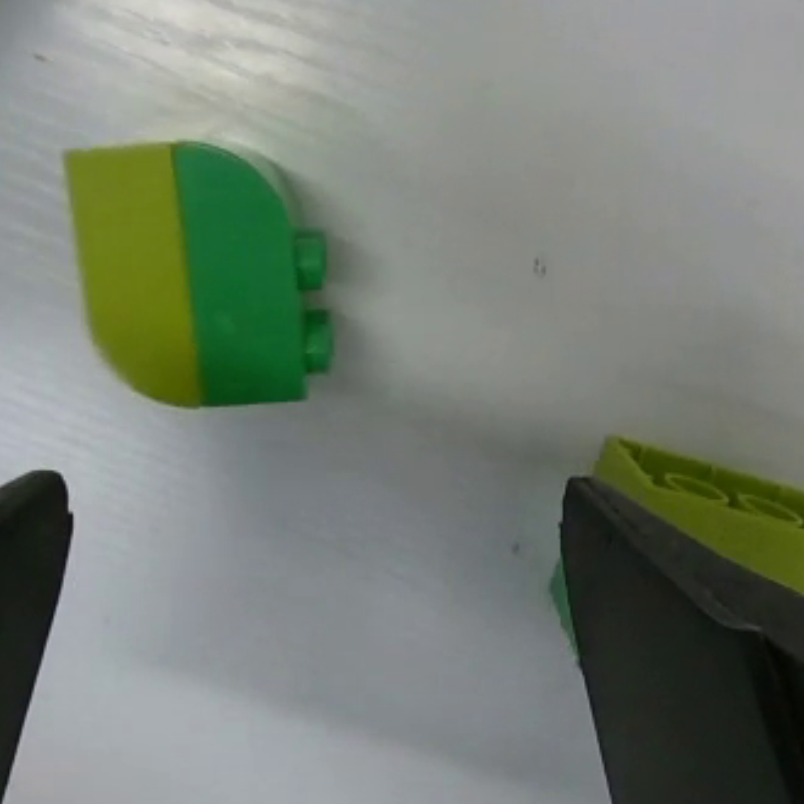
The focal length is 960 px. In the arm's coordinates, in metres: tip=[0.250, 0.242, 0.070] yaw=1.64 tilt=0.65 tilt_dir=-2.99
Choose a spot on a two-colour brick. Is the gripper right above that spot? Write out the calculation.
Two-colour brick: pixel (191, 276)
Where the gripper would land: (337, 406)
Gap right in the image ≈ -0.023 m
Gap up in the image ≈ 0.032 m
Image right, in the arm's axes = (cos(yaw), sin(yaw)) = (cos(1.64), sin(1.64)) = (-0.069, 0.998)
Image up, in the arm's axes = (-sin(yaw), cos(yaw)) = (-0.998, -0.069)
Move = gap right × image right + gap up × image up = -0.023 × (-0.069, 0.998) + 0.032 × (-0.998, -0.069) = (-0.030, -0.025) m
New position = tip + move = (0.250, 0.242) + (-0.030, -0.025) = (0.220, 0.217) m
Distance to move = √((-0.030)² + (-0.025)²) = 0.039 m
Lined up (within 0.02 m)? 0.039 ≥ 0.02, so no
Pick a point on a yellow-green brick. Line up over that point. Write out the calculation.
Yellow-green brick: pixel (778, 529)
Where the gripper would land: (337, 406)
Gap right in the image ≈ 0.083 m
Gap up in the image ≈ -0.015 m
Image right, in the arm's axes = (cos(yaw), sin(yaw)) = (cos(1.64), sin(1.64)) = (-0.069, 0.998)
Image up, in the arm's axes = (-sin(yaw), cos(yaw)) = (-0.998, -0.069)
Move = gap right × image right + gap up × image up = 0.083 × (-0.069, 0.998) + (-0.015) × (-0.998, -0.069) = (0.009, 0.084) m
New position = tip + move = (0.250, 0.242) + (0.009, 0.084) = (0.259, 0.326) m
Distance to move = √(0.009² + 0.084²) = 0.084 m
Lined up before the move (within 0.02 m)? 0.084 ≥ 0.02, so no
